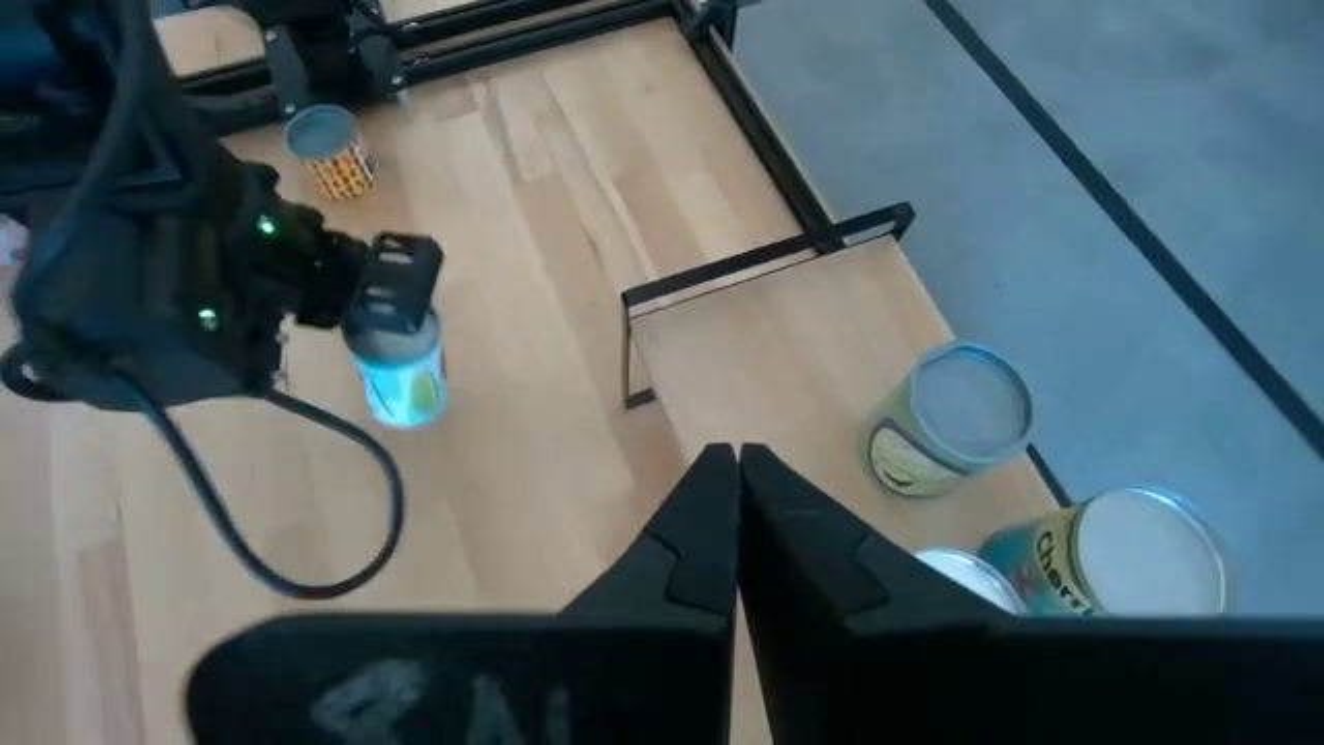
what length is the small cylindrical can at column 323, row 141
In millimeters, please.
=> I'd put the small cylindrical can at column 323, row 141 at 84 mm.
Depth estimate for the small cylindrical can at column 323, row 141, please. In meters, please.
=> It's about 0.604 m away.
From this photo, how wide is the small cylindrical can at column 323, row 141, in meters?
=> Around 0.052 m, I'd say.
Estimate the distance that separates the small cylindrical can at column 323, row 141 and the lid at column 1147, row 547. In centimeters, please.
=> That's roughly 66.8 cm.
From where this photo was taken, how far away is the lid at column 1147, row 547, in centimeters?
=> That's 28.8 cm.
